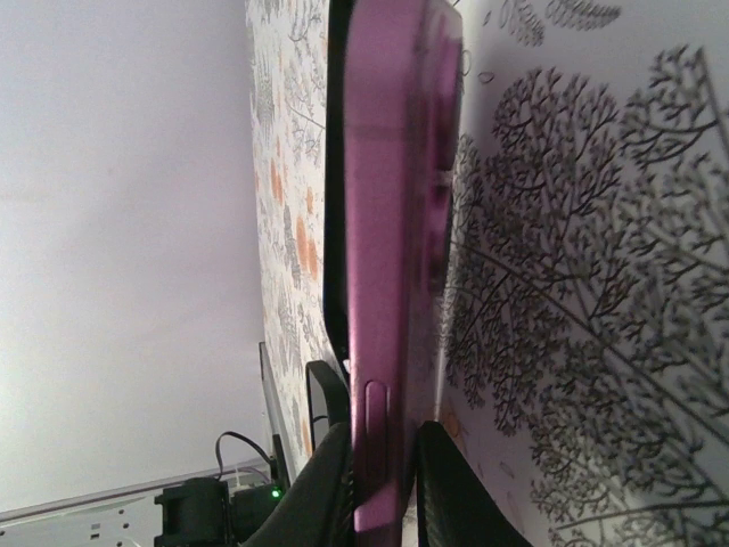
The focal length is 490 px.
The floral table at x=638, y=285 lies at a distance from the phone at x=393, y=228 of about 4.4 cm.
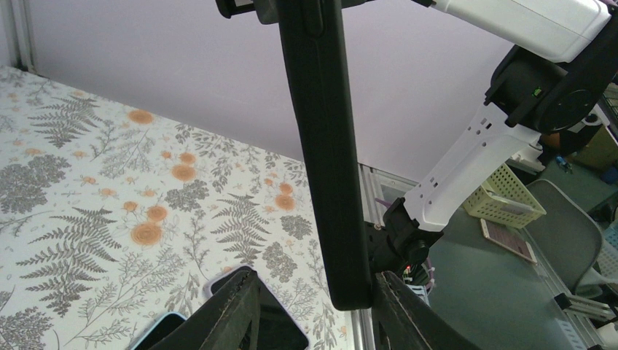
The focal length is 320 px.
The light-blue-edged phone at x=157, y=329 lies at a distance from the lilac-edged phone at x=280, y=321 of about 15.4 cm.
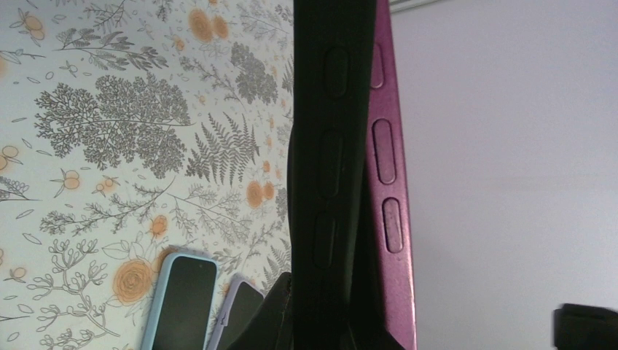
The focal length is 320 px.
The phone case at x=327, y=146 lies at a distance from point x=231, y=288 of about 40.3 cm.
